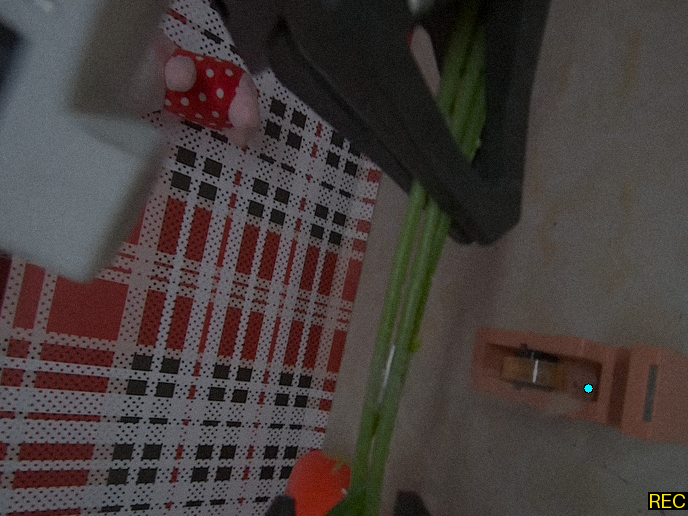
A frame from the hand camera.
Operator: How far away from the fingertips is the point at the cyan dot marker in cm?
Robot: ~19.4 cm
